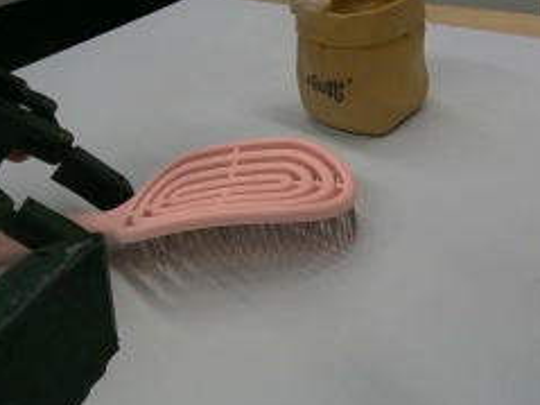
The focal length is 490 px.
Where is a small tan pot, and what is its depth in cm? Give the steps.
Position in the image: (362, 64)
Endpoints: (296, 58), (422, 52)
Size in the image = √((422 − 296)² + (58 − 52)²) = 126 px
True size ≈ 7.6 cm
Distance = focal length × true size ÷ size in the image = 490 × 7.6 ÷ 126 = 29.6 cm
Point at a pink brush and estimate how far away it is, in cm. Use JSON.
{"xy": [251, 197], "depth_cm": 22.4}
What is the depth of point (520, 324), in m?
0.185
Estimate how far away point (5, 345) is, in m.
0.062
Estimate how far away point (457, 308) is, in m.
0.196
